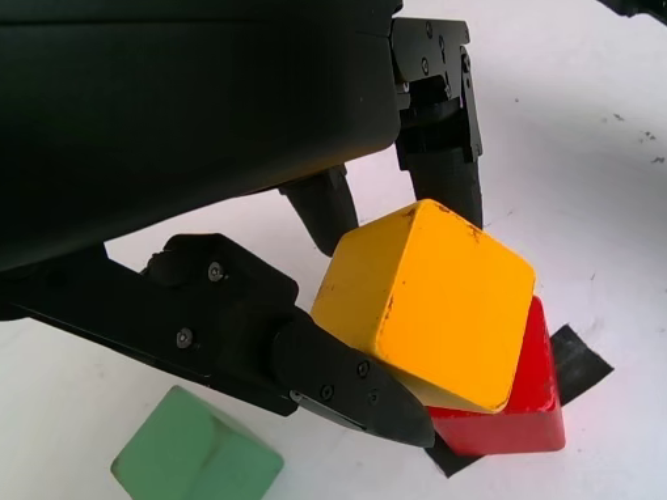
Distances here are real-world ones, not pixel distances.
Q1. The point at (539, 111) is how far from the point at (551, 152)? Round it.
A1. Close to 0.04 m.

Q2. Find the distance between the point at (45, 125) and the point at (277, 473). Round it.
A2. Around 0.24 m.

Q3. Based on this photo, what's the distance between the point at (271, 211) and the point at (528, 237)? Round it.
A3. Just about 0.17 m.

